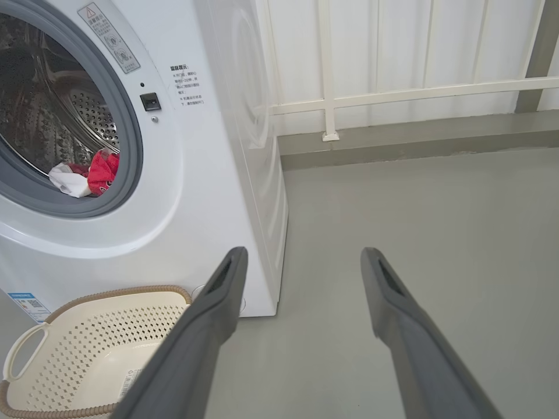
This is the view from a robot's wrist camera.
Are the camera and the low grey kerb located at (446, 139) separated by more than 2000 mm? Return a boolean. False
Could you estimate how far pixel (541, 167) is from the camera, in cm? Approx. 102.6 cm
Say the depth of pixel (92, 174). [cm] Approx. 52.9 cm
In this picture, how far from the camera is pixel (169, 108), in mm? Approx. 408 mm
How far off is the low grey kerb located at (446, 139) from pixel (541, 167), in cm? Approx. 35.9 cm
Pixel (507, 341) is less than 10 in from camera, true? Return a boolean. False
